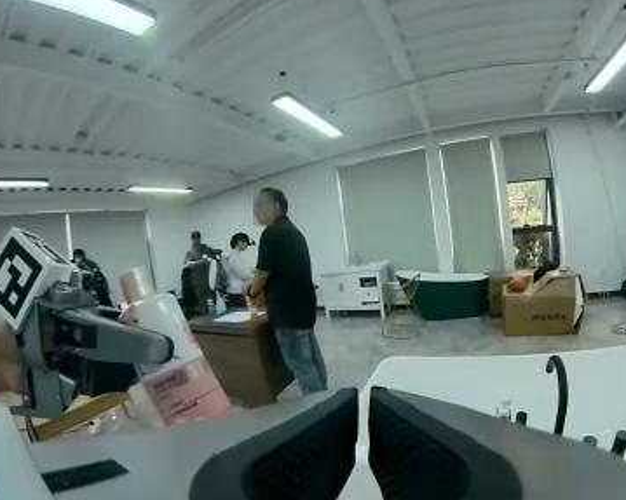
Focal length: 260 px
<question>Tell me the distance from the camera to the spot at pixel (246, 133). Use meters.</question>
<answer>3.07</answer>
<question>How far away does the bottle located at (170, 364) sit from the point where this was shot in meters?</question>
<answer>0.22</answer>
